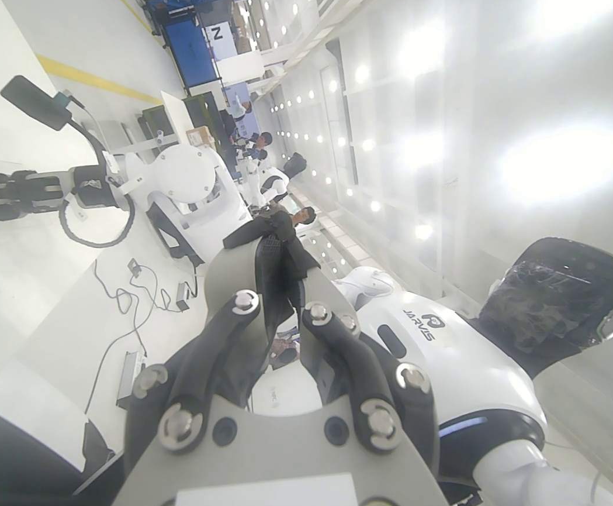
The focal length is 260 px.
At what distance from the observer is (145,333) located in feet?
5.304

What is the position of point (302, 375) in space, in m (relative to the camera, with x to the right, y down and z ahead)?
(-0.010, 0.222, 0.481)

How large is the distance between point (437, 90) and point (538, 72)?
4.222 ft

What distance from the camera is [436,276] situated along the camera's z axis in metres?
5.204

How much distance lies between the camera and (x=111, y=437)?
115.6cm

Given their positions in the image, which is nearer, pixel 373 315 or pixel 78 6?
pixel 373 315

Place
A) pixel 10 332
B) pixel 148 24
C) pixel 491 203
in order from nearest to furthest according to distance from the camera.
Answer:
pixel 10 332 → pixel 491 203 → pixel 148 24

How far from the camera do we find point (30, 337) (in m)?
0.316

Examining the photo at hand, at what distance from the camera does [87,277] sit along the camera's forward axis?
127.7cm

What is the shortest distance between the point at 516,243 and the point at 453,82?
95.64 inches

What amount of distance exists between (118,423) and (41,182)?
1.424m

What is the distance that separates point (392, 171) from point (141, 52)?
4704mm

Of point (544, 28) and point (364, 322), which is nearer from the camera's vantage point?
point (364, 322)

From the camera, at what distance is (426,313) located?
47.6 cm

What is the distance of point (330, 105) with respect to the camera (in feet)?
20.988

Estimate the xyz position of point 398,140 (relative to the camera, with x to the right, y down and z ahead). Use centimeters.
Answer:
(171.5, -212.9, 500.5)

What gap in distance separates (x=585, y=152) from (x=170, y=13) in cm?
684.3

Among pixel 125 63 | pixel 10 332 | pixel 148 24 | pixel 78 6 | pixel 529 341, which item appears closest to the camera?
pixel 10 332

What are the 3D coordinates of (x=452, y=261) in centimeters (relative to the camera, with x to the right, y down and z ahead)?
(251.4, 14.1, 477.3)

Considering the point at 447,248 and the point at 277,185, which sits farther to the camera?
the point at 447,248

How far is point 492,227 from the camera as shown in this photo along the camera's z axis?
396.6 centimetres

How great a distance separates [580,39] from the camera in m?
2.725

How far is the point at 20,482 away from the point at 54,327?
736 mm
